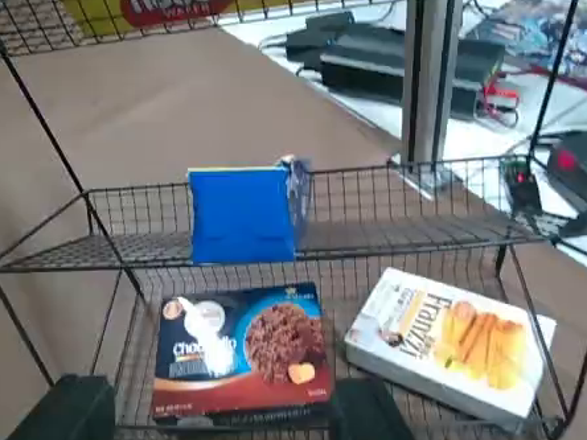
Looking at this photo, would you say the surface at column 430, row 98 is nearer to the camera than the point located at column 241, row 350?

nope

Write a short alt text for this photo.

Packaged snack boxes sit on a black wire rack, with electronic equipment in the background.

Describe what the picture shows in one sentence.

A black wire rack holds a blue package on its upper shelf and two food boxes below, with black devices and cables on a white surface behind it.

The surface at column 528, row 82 is how far from the camera? Reply in plain English.

The distance between the lens and the surface at column 528, row 82 is 77.9 centimetres.

How far is the cream-orange flat box located at column 450, row 345 from me, looking through this camera? Reply in plain English.

The z-distance from the camera to the cream-orange flat box located at column 450, row 345 is 45.3 centimetres.

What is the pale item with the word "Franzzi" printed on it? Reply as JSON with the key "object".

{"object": "snack box"}

